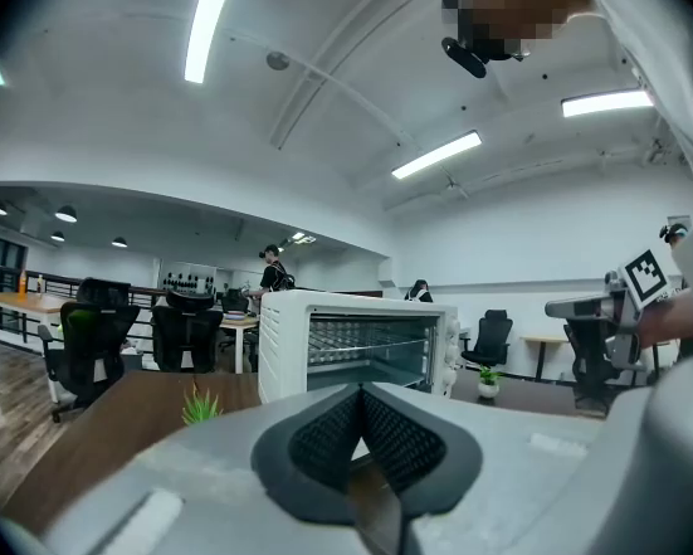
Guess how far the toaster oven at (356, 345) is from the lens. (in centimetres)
56cm
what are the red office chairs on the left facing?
The office chairs on the left are black, not red, and they're by the tables there.
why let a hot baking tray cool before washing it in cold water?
The sudden temperature change can warp the tray, and you could burn yourself handling it.
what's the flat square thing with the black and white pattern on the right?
It's a fiducial marker tag, the kind used for visual tracking.
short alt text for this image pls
Gripper view of a countertop in an open office
